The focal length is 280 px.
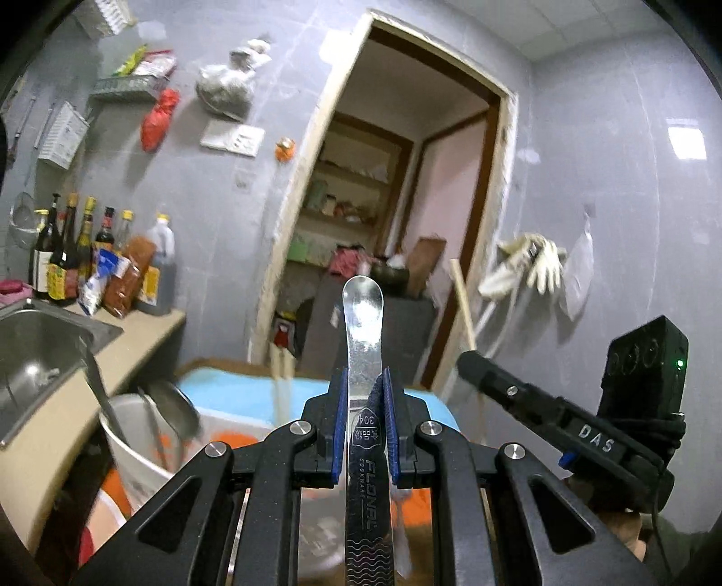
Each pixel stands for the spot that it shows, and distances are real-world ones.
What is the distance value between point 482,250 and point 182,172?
41.12 inches

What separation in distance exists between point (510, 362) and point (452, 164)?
126.3cm

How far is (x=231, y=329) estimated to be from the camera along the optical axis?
732 millimetres

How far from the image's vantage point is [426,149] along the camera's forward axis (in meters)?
1.868

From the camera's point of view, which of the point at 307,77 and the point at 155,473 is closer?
the point at 155,473

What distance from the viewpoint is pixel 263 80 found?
579 mm

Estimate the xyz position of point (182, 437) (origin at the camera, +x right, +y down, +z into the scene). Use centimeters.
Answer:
(-11.9, 8.8, 14.0)

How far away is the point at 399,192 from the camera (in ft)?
6.757

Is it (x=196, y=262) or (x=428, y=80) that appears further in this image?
(x=428, y=80)

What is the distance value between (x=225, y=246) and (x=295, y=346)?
121.9cm

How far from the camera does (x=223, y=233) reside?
667 millimetres

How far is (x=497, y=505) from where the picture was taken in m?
0.055

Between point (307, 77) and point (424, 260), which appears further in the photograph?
point (424, 260)

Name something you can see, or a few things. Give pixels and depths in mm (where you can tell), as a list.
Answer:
- flat steel spoon (363, 315): 136 mm
- steel sink (36, 342)
- white utensil holder (135, 455)

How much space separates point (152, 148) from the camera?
522 millimetres

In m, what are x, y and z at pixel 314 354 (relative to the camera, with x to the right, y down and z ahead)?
(-0.265, 0.275, 1.502)

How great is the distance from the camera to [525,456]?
2.36 inches

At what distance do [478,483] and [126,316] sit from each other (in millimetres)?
735
